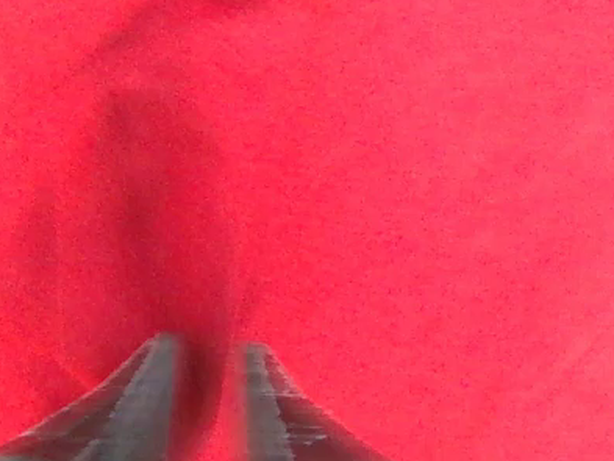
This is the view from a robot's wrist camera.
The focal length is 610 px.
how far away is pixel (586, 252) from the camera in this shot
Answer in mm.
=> It's about 266 mm away.
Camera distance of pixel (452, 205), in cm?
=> 23.9 cm from the camera.
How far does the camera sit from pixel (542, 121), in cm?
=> That's 25.3 cm.
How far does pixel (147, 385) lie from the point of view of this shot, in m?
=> About 0.107 m.
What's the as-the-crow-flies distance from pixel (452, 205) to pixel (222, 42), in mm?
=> Around 104 mm.
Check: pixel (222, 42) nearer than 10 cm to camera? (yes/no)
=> No.
